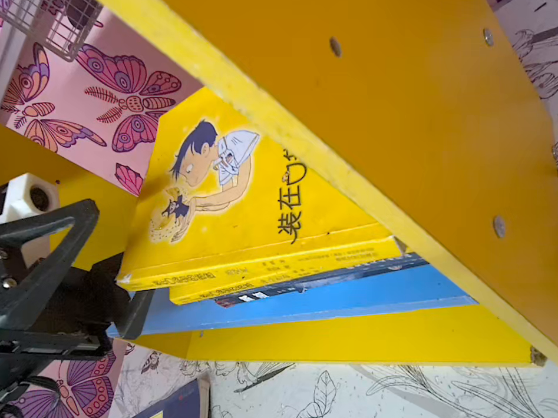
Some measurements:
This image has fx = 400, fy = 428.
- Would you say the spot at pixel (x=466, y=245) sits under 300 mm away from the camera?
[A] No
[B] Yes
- [B]
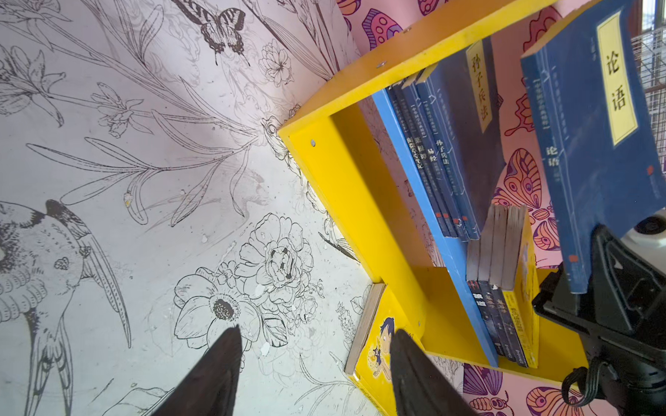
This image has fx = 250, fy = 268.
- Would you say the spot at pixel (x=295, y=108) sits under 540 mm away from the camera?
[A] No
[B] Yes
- [B]
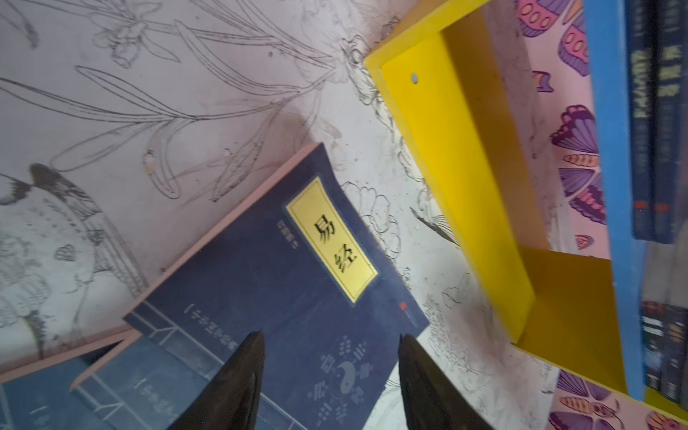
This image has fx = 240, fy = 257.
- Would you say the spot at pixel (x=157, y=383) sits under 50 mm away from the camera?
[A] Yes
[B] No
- [B]
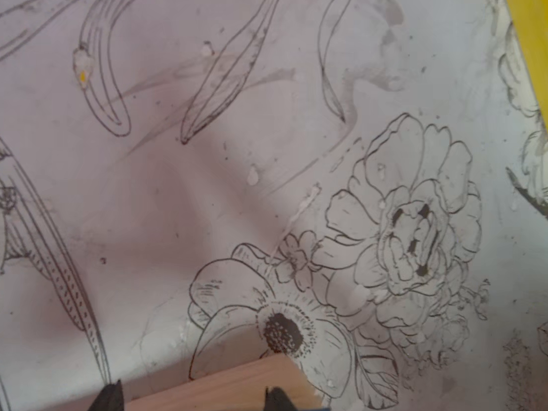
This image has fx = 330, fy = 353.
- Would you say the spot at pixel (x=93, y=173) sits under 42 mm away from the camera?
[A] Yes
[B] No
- [B]
